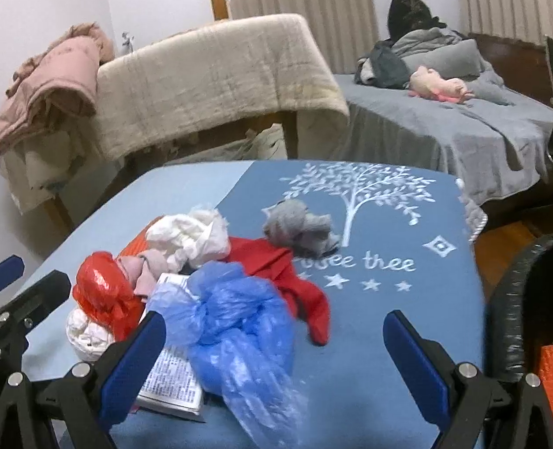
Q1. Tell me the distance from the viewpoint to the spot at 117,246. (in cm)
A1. 32.1 cm

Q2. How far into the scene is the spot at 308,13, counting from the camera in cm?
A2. 199.5 cm

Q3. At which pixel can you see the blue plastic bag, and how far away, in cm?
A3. 239,326, 13.7 cm

